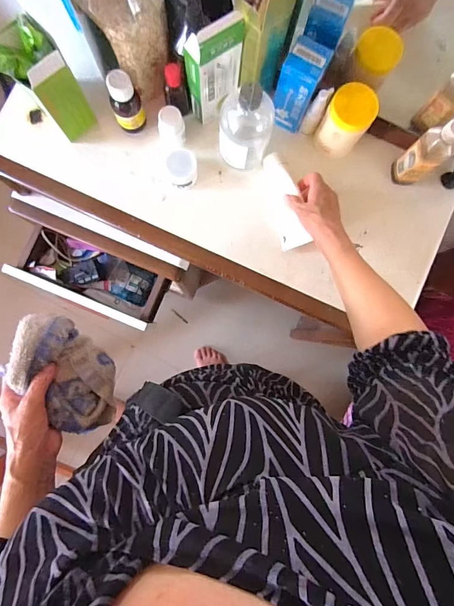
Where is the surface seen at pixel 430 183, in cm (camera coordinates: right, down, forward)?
(35.9, -21.1, 61.2)

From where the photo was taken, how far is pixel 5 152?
586mm

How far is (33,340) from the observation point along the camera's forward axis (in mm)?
445

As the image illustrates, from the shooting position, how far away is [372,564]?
16.2 cm

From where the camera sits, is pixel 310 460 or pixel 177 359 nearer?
pixel 310 460

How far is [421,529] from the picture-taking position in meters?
0.17

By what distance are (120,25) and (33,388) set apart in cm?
47.7

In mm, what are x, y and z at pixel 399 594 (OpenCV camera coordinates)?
(75, 127, 150)

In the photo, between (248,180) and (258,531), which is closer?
(258,531)

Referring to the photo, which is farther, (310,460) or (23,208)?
(23,208)

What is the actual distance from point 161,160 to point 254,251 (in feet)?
0.72

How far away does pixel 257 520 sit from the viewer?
193 millimetres

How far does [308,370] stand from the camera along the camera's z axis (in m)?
1.30

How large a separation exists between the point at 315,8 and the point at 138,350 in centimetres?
110.0

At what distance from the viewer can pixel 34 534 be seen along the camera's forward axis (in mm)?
244

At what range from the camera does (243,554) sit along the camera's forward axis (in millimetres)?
173

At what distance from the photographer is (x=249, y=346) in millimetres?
1346

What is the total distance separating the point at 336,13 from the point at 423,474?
1.935ft

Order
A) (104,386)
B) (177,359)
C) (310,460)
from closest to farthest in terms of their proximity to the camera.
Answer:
(310,460), (104,386), (177,359)

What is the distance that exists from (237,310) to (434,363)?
996 millimetres

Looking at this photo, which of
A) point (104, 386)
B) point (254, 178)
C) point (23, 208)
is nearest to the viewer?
point (104, 386)

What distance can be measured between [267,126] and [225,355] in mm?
963

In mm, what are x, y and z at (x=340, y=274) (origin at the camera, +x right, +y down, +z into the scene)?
(152, -38, 462)
